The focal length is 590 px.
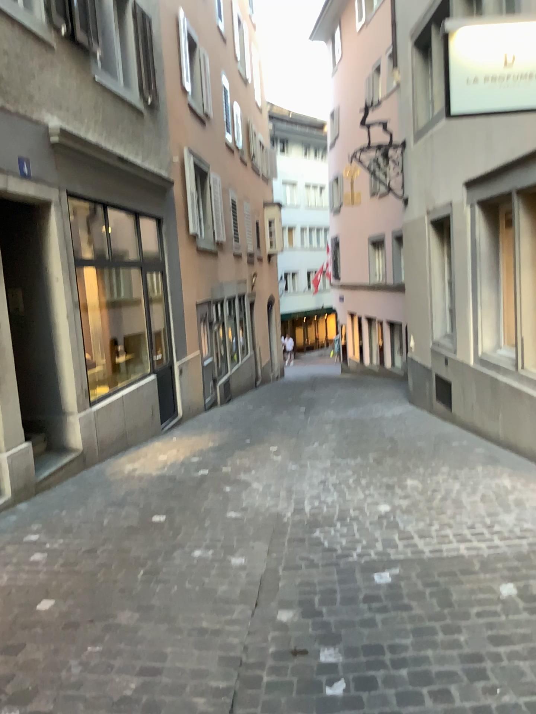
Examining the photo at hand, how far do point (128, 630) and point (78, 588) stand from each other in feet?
1.85

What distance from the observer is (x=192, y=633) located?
2543 millimetres

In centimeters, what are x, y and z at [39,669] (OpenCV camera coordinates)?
(-88, 125, 230)

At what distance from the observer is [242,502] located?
4367mm

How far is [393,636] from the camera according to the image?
95.2 inches

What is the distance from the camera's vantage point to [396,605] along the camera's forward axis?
266cm

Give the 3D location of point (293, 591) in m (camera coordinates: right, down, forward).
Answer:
(0.13, 1.18, 2.89)

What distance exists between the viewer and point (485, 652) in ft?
7.37

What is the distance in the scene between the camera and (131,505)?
14.3 ft

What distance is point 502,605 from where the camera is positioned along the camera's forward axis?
102 inches

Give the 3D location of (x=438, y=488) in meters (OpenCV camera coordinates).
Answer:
(1.27, 1.03, 4.37)

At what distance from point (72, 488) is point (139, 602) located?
2313 mm

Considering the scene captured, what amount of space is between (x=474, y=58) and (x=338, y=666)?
141 inches

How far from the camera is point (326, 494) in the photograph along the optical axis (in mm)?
4469

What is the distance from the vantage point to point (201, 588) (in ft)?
9.72
